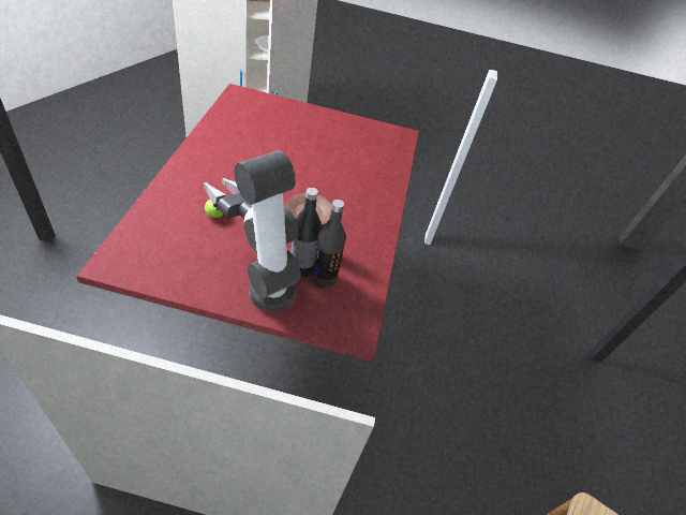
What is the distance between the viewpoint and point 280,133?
192.6 centimetres

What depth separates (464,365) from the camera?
2397mm

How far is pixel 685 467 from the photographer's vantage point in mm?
2210

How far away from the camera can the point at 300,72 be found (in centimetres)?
277.8

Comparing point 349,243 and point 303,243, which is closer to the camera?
point 303,243

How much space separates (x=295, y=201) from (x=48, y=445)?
4.401 ft

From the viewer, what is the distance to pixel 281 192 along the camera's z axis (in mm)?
1152

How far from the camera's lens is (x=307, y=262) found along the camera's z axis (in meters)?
1.41

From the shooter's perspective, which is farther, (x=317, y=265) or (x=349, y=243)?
(x=349, y=243)

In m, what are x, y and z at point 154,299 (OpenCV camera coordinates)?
(-0.514, 0.116, 1.341)

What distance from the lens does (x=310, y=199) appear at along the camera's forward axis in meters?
1.26

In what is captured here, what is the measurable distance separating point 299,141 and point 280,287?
0.81 metres

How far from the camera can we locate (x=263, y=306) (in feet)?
4.38

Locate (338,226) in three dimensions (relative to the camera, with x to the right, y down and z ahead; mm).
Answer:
(-13, -80, 1285)

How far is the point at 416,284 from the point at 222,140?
4.426ft

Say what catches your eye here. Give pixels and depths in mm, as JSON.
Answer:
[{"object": "bottle", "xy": [329, 249], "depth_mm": 1316}]

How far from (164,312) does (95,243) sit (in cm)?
59.6

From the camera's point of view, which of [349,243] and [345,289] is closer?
[345,289]
